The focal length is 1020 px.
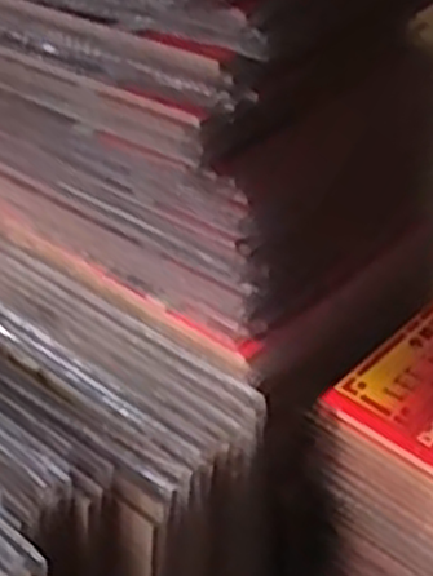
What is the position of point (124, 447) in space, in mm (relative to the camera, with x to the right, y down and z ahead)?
(-30, 52, 333)

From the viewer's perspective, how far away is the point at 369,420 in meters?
0.365

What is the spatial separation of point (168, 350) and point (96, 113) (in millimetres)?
88

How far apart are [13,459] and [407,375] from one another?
147 millimetres

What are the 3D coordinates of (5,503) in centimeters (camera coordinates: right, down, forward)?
(-6.6, 6.7, 32.2)

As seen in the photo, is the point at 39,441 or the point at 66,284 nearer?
the point at 39,441

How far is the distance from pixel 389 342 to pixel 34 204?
0.510 ft

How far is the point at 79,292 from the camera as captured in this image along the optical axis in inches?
15.78

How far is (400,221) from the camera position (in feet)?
1.282

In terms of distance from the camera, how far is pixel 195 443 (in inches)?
13.04

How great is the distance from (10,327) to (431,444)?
0.165 m

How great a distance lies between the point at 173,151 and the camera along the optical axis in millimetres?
326

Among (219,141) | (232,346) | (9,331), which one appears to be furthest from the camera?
(9,331)

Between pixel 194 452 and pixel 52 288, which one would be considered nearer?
pixel 194 452

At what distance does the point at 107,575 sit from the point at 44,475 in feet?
0.135

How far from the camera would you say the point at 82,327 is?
15.31 inches

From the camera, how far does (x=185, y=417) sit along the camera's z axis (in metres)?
0.346

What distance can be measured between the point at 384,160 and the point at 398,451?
4.17 inches

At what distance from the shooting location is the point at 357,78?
13.52 inches

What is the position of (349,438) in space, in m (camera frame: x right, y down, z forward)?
(0.049, 0.055, 0.370)

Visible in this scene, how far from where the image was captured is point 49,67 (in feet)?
1.164

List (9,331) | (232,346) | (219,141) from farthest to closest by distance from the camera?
(9,331) > (232,346) > (219,141)

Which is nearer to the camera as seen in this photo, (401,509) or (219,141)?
(219,141)
